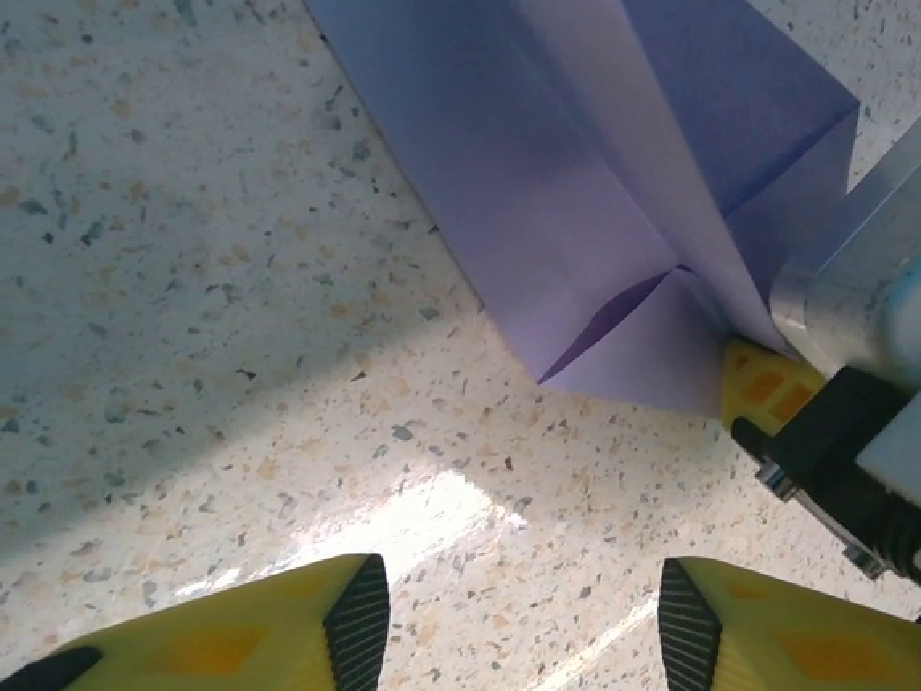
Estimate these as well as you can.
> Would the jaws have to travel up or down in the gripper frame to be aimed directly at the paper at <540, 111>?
up
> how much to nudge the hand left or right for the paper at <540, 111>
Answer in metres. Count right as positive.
0.003
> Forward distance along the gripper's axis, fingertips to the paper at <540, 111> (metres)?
0.084
